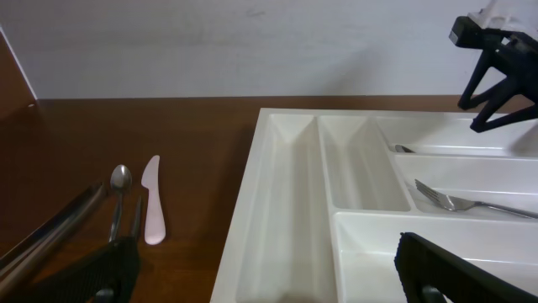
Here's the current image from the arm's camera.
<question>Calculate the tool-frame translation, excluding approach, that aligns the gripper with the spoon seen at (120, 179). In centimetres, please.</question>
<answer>Left 20.4 centimetres; down 12.4 centimetres</answer>
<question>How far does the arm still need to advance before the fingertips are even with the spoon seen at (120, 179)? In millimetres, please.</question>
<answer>Approximately 245 millimetres</answer>
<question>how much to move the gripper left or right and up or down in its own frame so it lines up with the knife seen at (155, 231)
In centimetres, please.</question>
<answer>Left 12.6 centimetres; down 13.9 centimetres</answer>
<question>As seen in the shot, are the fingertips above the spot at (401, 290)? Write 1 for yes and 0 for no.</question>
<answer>1</answer>
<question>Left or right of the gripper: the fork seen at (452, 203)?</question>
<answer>Right</answer>
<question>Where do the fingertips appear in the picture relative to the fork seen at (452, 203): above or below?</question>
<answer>Below</answer>
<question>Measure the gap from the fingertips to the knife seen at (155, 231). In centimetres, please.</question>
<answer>Approximately 24.8 centimetres</answer>
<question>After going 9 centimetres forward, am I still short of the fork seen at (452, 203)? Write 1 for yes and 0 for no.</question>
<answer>1</answer>
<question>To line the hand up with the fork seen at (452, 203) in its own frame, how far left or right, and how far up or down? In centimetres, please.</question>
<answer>Right 22.6 centimetres; down 13.1 centimetres</answer>
